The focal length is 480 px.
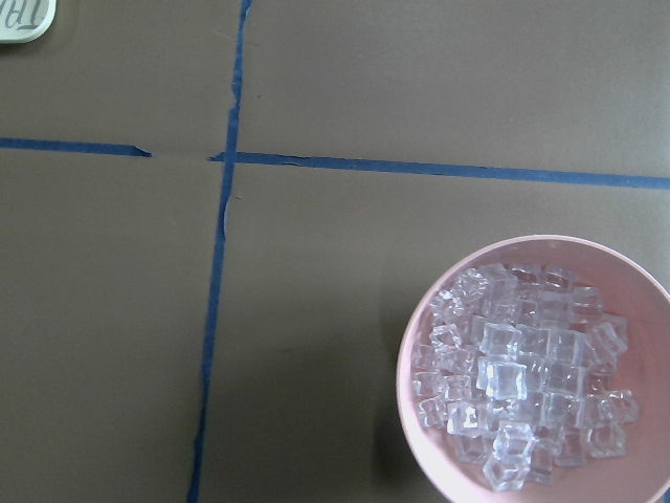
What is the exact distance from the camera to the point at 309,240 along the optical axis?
17.27 inches

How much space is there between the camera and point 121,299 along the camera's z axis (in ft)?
1.459

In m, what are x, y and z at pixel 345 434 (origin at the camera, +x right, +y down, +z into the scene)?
(0.008, 0.162, 0.425)

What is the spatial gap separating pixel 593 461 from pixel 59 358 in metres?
0.461

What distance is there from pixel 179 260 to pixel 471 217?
10.53 inches

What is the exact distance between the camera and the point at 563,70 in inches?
17.17

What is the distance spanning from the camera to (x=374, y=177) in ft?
1.442

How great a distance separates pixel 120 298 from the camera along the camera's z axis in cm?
44.5

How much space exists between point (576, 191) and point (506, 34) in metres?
0.156

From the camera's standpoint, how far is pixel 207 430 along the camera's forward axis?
1.419 feet

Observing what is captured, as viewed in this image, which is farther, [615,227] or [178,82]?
[178,82]

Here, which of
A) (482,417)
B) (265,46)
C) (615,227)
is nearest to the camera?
(482,417)

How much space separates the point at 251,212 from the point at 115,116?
15.9 cm

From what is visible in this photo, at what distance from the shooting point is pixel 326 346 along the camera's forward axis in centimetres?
43.1

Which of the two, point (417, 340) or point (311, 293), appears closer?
point (417, 340)

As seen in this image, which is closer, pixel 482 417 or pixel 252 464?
pixel 482 417

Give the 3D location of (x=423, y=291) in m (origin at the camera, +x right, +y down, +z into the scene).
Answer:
(0.077, 0.037, 0.430)

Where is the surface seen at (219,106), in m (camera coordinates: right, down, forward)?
(-0.109, -0.134, 0.451)

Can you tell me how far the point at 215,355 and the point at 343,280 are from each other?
0.135 metres

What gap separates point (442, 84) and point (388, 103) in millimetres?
51

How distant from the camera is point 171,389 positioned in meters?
0.437

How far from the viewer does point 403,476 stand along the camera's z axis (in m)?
0.420

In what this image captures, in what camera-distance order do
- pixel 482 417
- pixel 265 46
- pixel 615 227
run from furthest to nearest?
pixel 265 46 > pixel 615 227 > pixel 482 417
